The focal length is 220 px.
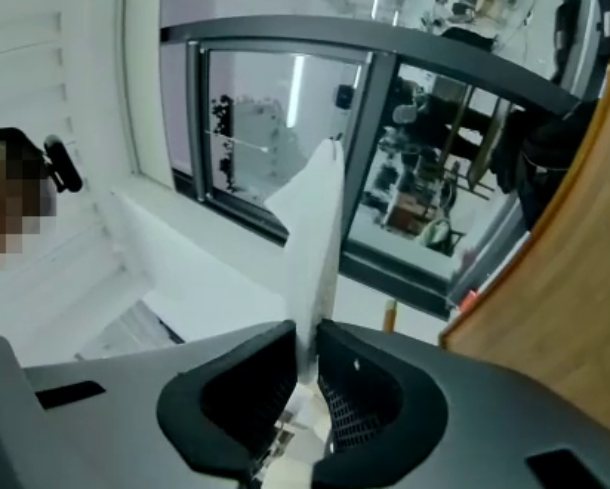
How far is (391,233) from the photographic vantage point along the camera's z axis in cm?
104.4

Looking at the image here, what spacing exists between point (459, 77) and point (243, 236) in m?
1.117

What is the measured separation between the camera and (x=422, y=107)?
630 mm

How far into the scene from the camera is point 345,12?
50.3cm

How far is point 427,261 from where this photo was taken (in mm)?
1056

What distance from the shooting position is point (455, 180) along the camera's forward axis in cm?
75.0

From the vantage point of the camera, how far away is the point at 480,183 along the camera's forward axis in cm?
71.1

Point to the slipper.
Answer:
(316, 224)

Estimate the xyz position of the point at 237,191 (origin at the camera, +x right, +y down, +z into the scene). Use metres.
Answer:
(-0.374, -0.285, 1.179)

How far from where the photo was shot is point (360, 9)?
19.05 inches

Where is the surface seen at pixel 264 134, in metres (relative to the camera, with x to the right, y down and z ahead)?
(-0.180, -0.480, 0.892)

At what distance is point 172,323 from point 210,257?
2266mm

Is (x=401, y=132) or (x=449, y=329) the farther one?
(x=401, y=132)

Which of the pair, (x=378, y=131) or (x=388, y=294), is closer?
(x=378, y=131)

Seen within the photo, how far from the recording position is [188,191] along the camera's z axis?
129.7 cm

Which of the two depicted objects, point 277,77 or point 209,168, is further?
point 209,168

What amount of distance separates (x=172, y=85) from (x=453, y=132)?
4.462 ft

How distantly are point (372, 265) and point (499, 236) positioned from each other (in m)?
0.583
